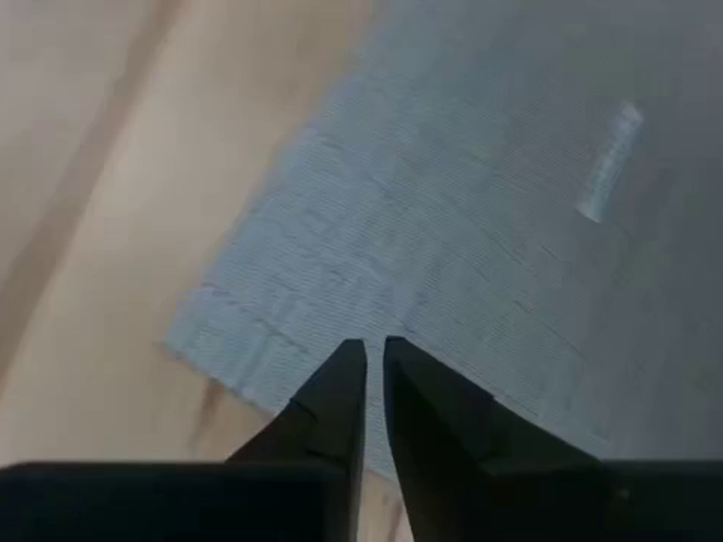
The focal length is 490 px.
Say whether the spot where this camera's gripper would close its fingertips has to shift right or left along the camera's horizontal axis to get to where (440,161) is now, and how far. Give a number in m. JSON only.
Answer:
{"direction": "right", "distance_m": 0.025}

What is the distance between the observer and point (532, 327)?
18.8 centimetres

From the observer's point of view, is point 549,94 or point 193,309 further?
point 549,94

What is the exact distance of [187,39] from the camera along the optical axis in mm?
128

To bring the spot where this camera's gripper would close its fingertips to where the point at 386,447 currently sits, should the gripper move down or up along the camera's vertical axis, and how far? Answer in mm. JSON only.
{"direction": "down", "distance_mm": 37}

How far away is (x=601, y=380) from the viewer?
0.672ft

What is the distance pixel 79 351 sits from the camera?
11.5 centimetres

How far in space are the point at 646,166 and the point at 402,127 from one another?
12.7cm

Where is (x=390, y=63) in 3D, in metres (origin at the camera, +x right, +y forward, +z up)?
(0.009, 0.161, 0.068)

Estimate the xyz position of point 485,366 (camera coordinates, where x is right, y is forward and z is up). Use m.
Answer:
(0.044, 0.177, -0.034)

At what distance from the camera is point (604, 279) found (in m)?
0.208

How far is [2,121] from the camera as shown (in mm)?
107

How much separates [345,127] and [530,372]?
11.3cm

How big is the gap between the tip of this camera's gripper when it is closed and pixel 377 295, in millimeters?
49

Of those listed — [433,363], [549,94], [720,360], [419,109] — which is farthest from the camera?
[720,360]

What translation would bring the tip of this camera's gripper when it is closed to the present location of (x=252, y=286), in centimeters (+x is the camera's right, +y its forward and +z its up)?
(-3.3, 2.7, 1.5)

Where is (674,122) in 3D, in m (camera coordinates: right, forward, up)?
(0.143, 0.234, 0.068)

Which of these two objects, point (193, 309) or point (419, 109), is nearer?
point (193, 309)

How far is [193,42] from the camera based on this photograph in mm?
129

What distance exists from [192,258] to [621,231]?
17.8 cm

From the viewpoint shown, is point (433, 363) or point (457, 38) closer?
point (433, 363)

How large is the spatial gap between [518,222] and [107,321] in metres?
0.144

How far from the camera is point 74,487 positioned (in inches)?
1.26

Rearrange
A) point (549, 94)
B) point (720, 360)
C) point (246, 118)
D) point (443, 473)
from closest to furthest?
point (443, 473) < point (246, 118) < point (549, 94) < point (720, 360)

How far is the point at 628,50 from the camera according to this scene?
22.1 cm

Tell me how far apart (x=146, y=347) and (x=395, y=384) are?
70 mm
